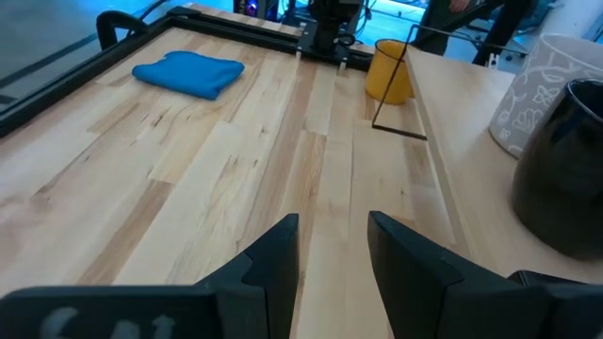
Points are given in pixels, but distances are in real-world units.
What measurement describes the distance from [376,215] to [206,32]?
752 mm

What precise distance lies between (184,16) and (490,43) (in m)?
0.70

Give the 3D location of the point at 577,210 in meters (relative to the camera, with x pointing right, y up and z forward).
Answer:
(0.169, -0.023, 0.187)

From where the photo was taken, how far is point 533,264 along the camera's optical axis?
0.647 feet

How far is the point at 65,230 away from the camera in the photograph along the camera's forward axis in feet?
1.01

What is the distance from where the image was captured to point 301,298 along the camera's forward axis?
304 mm

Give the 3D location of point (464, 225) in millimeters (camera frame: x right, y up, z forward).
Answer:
(111, -37, 211)

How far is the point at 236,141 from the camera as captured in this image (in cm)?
45.9

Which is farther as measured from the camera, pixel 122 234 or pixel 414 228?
pixel 414 228

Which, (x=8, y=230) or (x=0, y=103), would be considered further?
(x=0, y=103)

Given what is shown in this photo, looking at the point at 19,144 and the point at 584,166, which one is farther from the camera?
the point at 19,144

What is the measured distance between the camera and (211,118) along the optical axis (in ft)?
1.60

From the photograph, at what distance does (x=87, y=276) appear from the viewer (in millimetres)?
279

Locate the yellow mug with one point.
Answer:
(389, 71)

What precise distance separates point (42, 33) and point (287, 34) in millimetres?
2457

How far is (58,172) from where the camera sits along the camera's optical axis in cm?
35.5

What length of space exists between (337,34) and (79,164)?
566mm

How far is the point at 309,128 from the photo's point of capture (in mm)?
520
